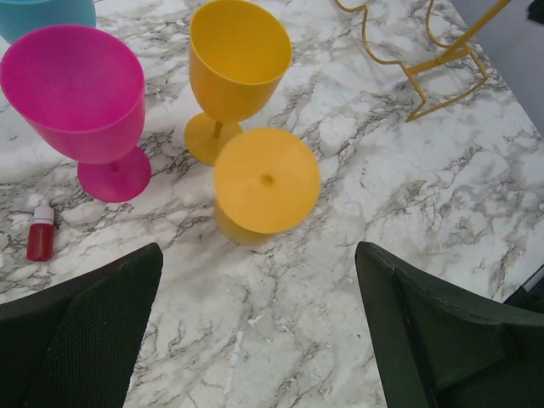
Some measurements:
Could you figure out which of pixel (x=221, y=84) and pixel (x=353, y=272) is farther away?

pixel (x=353, y=272)

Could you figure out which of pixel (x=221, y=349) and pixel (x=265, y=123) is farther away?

pixel (x=265, y=123)

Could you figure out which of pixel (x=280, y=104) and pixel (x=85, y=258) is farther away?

pixel (x=280, y=104)

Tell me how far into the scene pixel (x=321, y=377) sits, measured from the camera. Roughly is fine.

37cm

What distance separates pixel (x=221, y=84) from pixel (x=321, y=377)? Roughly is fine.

32cm

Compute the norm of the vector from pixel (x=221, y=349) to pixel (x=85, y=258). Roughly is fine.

17cm

